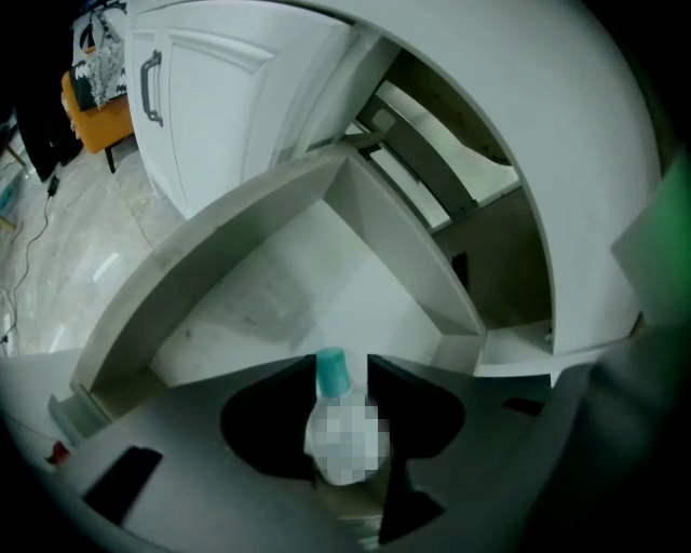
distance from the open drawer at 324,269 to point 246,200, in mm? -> The distance is about 85 mm.
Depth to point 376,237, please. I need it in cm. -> The camera is 14.8 cm from point 376,237.
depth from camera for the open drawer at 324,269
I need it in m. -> 0.142 m or so.
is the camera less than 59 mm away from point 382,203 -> no
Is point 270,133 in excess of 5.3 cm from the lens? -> yes
